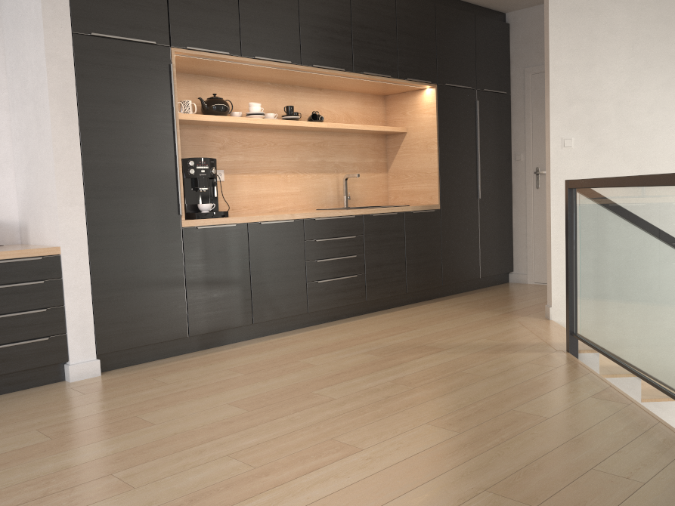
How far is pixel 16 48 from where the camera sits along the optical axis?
3.83 m

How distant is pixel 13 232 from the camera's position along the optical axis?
13.2 feet

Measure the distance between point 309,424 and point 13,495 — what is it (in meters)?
1.14

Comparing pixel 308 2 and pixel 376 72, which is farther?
pixel 376 72

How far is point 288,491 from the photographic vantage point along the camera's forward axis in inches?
86.9

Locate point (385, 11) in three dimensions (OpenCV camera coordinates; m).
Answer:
(0.39, -1.93, 5.38)

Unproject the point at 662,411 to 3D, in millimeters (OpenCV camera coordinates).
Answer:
(1932, 941, 3963)

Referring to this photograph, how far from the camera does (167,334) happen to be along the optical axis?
13.5 feet

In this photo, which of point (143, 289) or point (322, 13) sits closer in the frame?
point (143, 289)

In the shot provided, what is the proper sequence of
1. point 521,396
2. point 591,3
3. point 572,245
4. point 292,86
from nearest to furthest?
point 521,396, point 572,245, point 591,3, point 292,86

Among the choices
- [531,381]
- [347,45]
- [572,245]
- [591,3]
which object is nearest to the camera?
[531,381]

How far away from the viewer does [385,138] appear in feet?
20.7

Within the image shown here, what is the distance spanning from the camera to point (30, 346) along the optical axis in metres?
3.55

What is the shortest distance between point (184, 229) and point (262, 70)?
54.5 inches

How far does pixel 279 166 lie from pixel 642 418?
3.48 metres

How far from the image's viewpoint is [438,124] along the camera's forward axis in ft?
19.4

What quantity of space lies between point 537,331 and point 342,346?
1333 millimetres

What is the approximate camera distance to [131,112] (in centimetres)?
390

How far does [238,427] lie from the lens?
284 cm

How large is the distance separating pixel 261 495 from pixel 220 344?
2323 mm

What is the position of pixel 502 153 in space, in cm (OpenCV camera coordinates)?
(163, -98, 663)

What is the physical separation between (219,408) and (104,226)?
4.47 ft
